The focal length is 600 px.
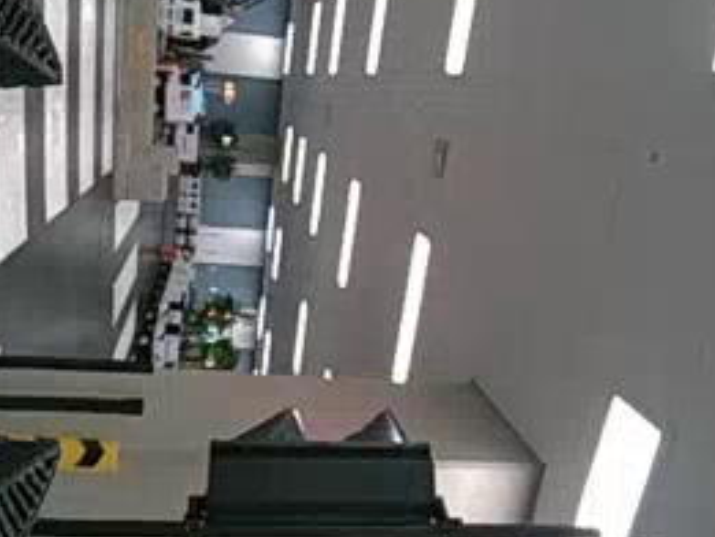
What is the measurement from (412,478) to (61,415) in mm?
1649

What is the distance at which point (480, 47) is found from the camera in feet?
12.573

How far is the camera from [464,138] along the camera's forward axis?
4.005 m

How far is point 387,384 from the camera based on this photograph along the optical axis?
339.5 centimetres

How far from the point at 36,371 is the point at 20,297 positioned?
0.632 meters

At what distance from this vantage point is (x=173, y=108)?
28.290 ft

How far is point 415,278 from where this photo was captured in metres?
4.611

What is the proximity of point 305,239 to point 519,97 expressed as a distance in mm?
6464

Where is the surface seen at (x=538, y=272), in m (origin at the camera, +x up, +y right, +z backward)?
(-0.019, 0.864, -3.009)

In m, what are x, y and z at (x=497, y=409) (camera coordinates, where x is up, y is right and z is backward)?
(-0.754, 0.732, -3.287)

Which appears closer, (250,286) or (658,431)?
(658,431)

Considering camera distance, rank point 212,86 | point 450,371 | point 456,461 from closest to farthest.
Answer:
point 456,461 → point 450,371 → point 212,86

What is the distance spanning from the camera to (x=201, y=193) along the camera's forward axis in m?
13.621

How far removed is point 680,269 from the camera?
7.007 ft

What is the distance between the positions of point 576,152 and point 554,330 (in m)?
0.808

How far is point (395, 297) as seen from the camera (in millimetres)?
5135

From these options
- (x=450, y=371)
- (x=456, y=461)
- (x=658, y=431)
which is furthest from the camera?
(x=450, y=371)

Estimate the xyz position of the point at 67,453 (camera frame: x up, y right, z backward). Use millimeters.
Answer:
(-775, -1211, -2350)

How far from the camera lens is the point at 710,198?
2043 mm

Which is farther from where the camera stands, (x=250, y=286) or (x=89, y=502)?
(x=250, y=286)

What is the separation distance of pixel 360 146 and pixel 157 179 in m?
2.307

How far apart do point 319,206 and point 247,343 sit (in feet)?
18.333

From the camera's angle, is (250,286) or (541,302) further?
(250,286)
